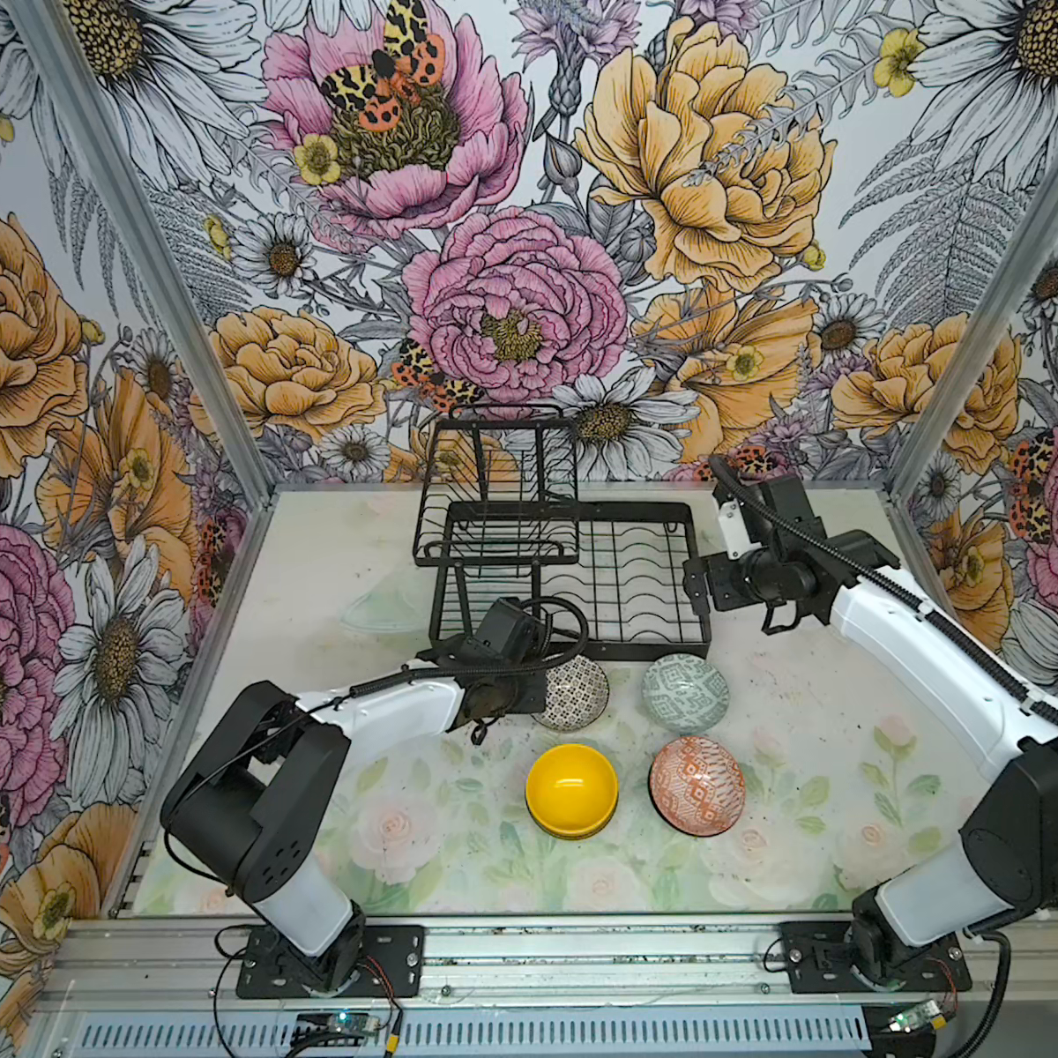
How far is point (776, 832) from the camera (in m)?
0.85
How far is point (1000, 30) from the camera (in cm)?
75.6
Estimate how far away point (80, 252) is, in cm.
80.2
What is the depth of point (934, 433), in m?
1.16
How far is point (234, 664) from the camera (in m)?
1.01
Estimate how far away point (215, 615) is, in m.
1.12
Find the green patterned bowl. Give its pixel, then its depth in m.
(686, 694), 0.958 m
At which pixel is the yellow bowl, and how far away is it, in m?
(575, 795), 0.832 m
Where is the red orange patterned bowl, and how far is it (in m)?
(696, 786), 0.864 m
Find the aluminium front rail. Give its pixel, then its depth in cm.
(469, 973), 74.8 cm
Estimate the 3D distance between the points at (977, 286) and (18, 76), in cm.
122.5
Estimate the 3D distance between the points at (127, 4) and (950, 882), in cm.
119.2
